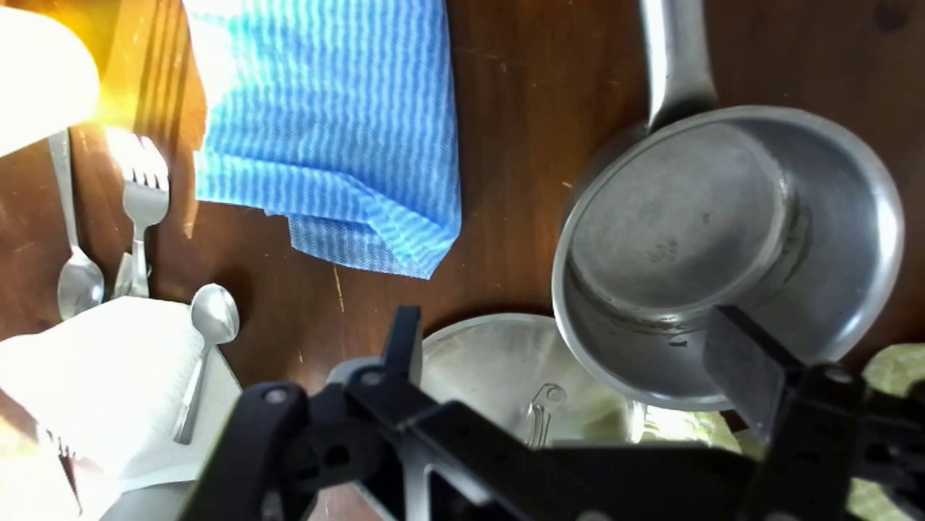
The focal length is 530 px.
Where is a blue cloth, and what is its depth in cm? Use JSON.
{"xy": [332, 123], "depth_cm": 29.7}
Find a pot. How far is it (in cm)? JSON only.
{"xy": [723, 245], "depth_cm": 31.8}
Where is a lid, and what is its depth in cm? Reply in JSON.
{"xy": [484, 373], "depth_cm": 36.5}
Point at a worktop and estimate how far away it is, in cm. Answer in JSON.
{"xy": [509, 166], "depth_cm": 31.1}
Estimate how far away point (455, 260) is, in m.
0.337
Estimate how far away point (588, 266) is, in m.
0.326
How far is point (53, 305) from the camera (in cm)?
36.6
